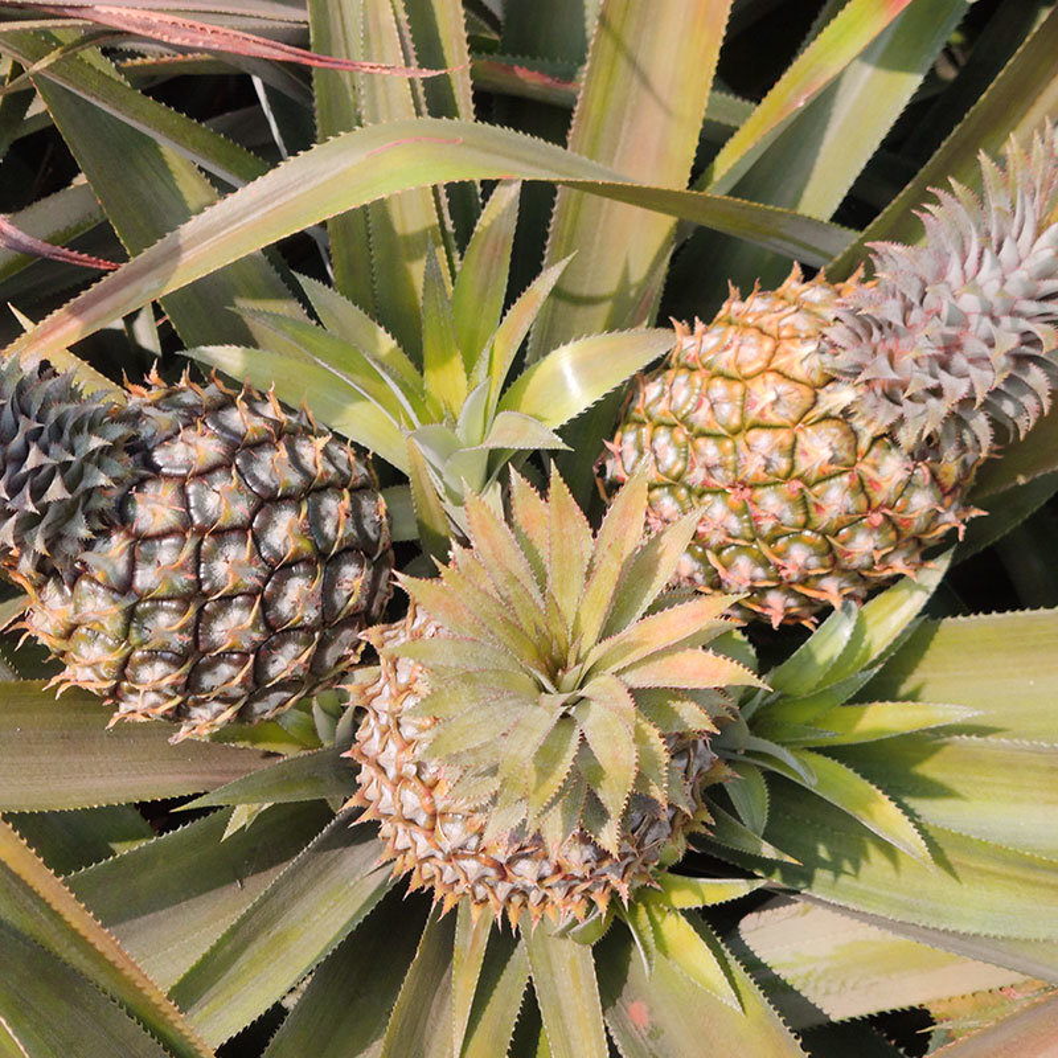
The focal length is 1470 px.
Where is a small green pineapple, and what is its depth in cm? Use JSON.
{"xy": [544, 708], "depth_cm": 45.1}
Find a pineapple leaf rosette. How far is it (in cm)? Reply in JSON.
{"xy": [447, 372], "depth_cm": 53.7}
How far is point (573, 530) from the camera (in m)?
0.45
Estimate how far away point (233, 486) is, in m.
0.50
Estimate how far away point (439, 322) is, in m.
0.53
